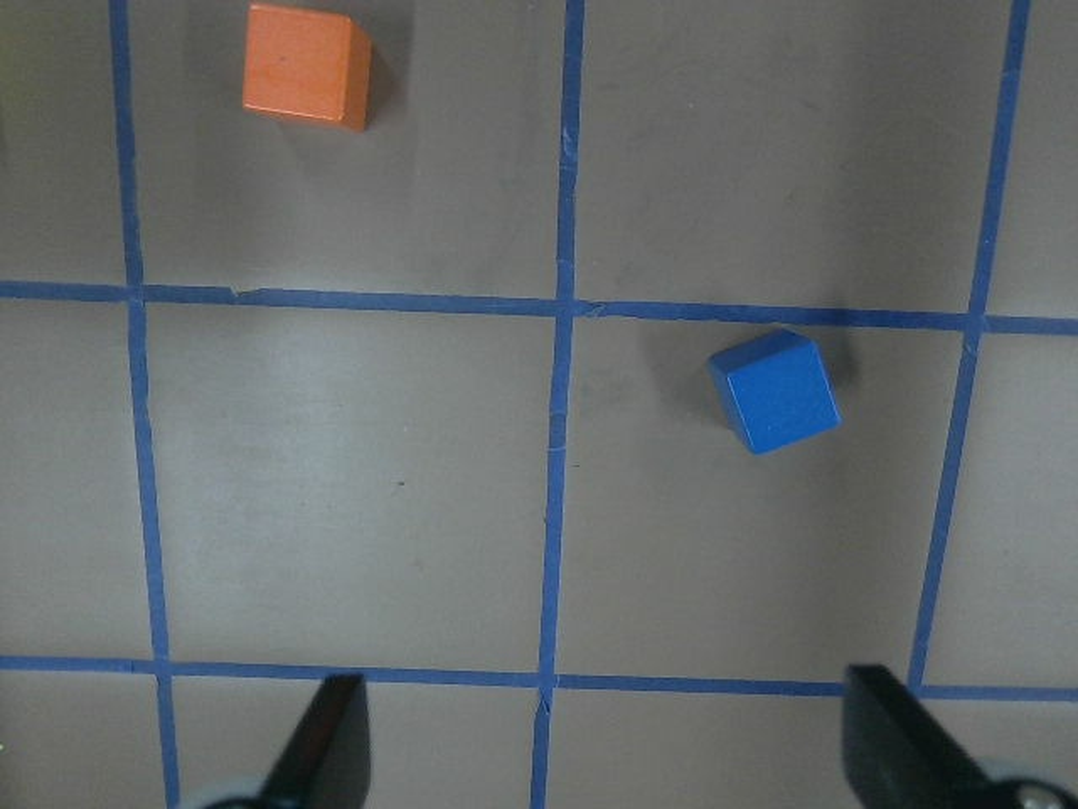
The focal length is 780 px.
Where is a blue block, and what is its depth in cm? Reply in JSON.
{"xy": [772, 391], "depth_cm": 40.9}
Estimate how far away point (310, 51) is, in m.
0.37
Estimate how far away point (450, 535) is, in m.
0.48
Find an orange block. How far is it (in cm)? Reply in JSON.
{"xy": [305, 64], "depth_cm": 37.5}
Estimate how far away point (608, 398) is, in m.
0.46
